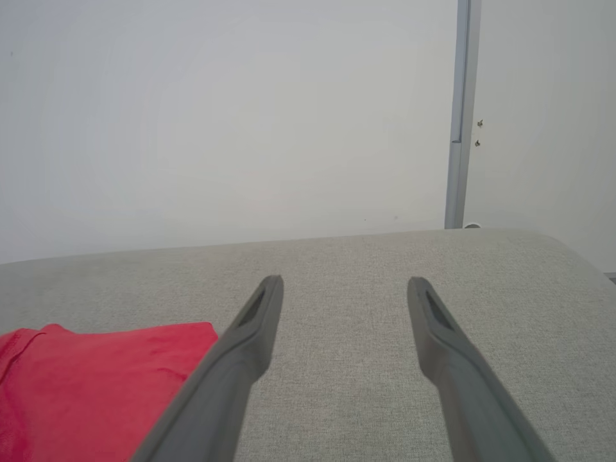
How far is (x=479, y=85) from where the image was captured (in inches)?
22.53

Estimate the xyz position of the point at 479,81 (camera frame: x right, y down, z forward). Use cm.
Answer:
(32.5, -28.5, 56.9)

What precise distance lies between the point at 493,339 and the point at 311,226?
0.45 m

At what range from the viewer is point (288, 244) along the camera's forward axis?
487 millimetres

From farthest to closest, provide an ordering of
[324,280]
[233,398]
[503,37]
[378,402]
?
[503,37] → [324,280] → [378,402] → [233,398]

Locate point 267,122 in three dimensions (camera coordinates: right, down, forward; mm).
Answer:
(-73, -201, 596)

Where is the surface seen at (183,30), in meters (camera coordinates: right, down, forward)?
(-0.204, -0.331, 0.538)

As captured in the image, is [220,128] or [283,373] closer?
[283,373]

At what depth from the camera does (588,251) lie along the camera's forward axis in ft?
2.24

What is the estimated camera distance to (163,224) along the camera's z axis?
721mm

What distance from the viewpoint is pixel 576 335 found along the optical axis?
0.26 meters

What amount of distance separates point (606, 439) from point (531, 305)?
0.438ft

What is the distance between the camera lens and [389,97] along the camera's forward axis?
0.55 metres

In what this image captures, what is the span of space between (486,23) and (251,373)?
0.69 m

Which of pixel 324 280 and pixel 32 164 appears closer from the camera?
pixel 324 280

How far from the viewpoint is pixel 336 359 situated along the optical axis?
274 mm

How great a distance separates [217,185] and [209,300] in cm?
34.2

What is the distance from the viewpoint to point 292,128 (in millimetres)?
595

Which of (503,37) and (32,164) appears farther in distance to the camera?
(32,164)

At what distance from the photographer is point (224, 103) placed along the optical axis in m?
0.59

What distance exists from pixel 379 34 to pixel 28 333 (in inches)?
23.13

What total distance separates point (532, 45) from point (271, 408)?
2.324ft

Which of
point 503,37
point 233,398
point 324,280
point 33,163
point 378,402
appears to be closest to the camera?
point 233,398
